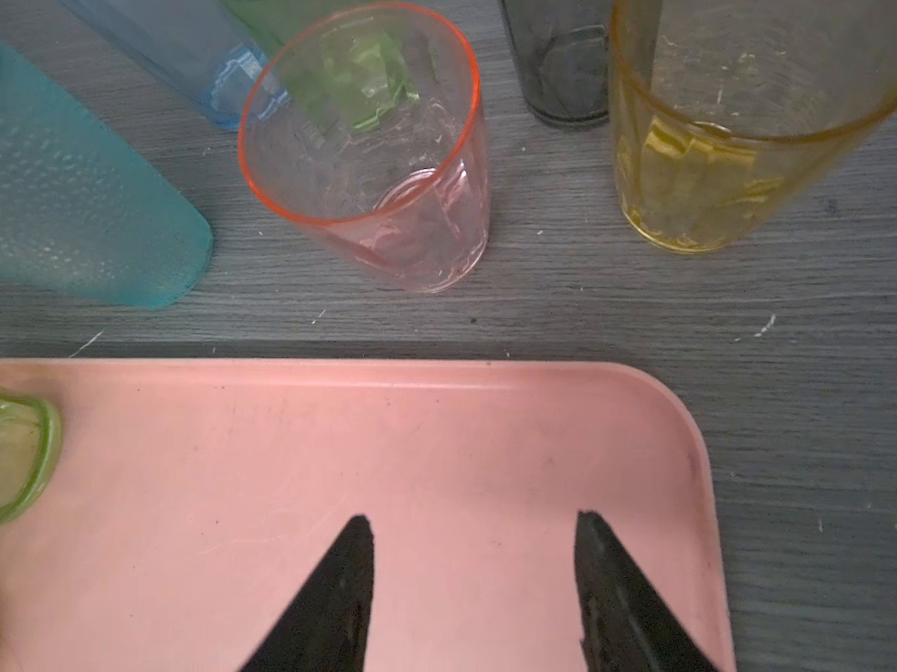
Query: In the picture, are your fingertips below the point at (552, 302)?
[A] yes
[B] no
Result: A
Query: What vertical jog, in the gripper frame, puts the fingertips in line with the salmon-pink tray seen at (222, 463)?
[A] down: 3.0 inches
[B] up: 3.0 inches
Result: A
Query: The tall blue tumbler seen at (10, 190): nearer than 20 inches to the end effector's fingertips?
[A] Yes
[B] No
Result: A
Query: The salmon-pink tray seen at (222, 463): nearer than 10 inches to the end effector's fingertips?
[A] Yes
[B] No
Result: A
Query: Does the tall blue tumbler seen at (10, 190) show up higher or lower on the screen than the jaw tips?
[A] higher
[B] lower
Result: A
